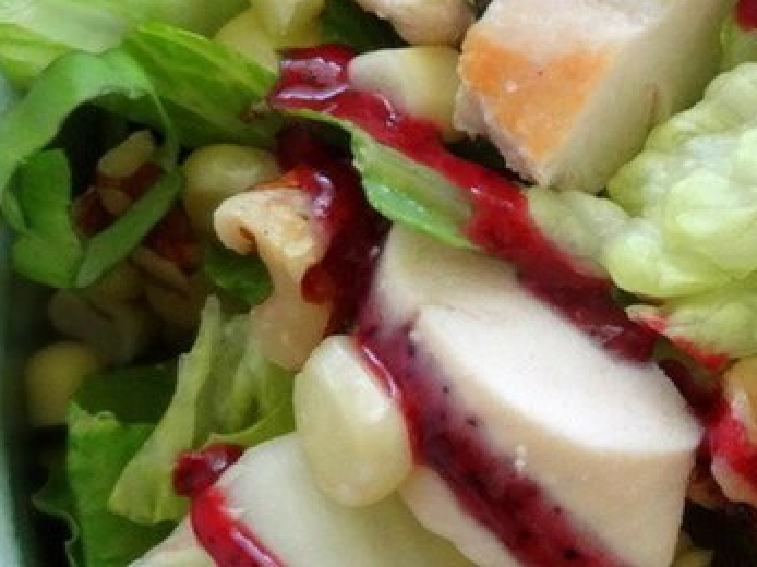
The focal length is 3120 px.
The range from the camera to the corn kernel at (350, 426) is 236 millimetres.
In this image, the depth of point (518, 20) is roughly 242 millimetres.
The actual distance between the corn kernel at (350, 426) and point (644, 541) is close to 24 millimetres.
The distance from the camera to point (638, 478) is 236 millimetres.
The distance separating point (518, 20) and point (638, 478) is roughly 37 millimetres.
